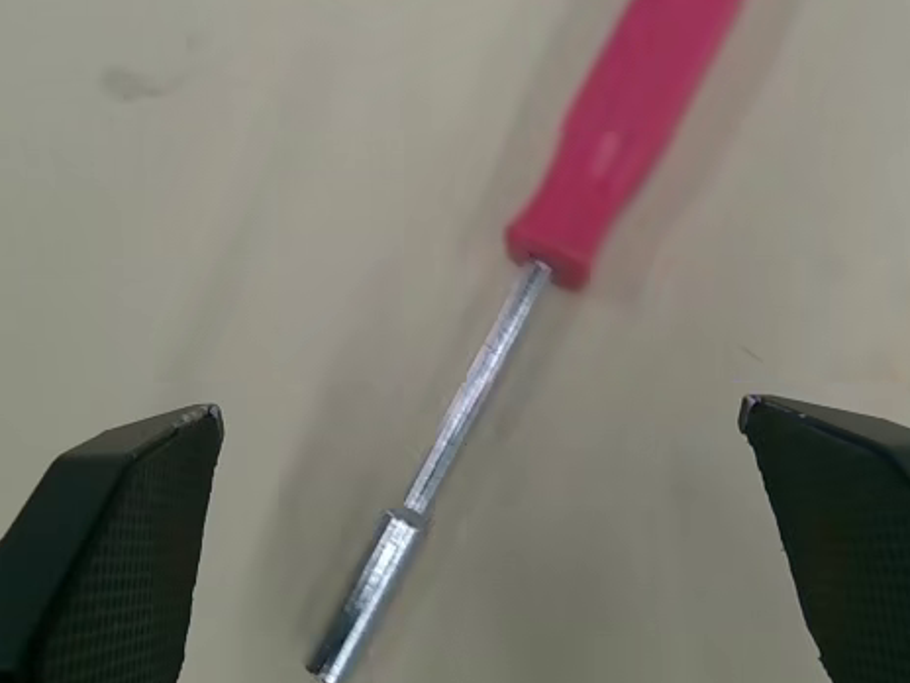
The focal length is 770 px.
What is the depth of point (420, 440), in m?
0.144
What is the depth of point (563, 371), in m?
0.142
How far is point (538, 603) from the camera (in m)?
0.127
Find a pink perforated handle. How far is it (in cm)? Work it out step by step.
Position in the image: (632, 101)
Edge pixels: (596, 61), (685, 110)
Size in pixels = √((685 − 596)² + (110 − 61)²) = 102 px
True size ≈ 1.9 cm
Depth = focal length × true size ÷ size in pixels = 770 × 1.9 ÷ 102 = 14.3 cm
